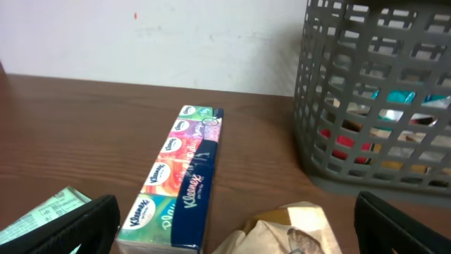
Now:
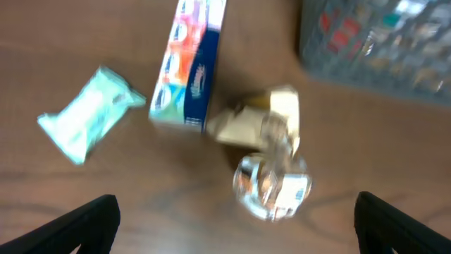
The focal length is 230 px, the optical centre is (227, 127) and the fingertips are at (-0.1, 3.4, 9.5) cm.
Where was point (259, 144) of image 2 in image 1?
out of view
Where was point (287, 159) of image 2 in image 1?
out of view
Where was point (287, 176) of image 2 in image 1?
out of view
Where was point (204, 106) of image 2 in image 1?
[201, 220]
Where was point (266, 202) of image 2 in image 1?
out of view
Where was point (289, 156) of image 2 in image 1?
out of view
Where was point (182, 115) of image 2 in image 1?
[168, 232]
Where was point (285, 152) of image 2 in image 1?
out of view
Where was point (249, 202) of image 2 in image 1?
out of view
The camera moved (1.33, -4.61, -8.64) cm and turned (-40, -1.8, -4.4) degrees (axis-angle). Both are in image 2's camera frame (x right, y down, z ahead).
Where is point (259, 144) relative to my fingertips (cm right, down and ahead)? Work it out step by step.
Same point in image 1: out of view, so can't triangulate
Depth by eye ~ 30.9 cm
Right of the camera = (x - centre x) * depth / focal length = (259 - 227) * 30.9 / 230 = 4.3 cm
Down from the camera = (y - centre y) * depth / focal length = (144 - 127) * 30.9 / 230 = 2.3 cm
From the fingertips = (right, down, depth) - fingertips = (4.3, 2.3, 30.9) - (-0.1, 3.4, 9.5) = (4.4, -1.1, 21.4) cm
Would closing now pinch that exact spot? no
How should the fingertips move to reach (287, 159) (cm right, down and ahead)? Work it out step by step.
Same point in image 1: out of view, so can't triangulate
Depth by eye ~ 29.8 cm
Right of the camera = (x - centre x) * depth / focal length = (287 - 227) * 29.8 / 230 = 7.8 cm
Down from the camera = (y - centre y) * depth / focal length = (159 - 127) * 29.8 / 230 = 4.1 cm
From the fingertips = (right, down, depth) - fingertips = (7.8, 4.1, 29.8) - (-0.1, 3.4, 9.5) = (7.9, 0.7, 20.3) cm
Would closing now pinch that exact spot? no
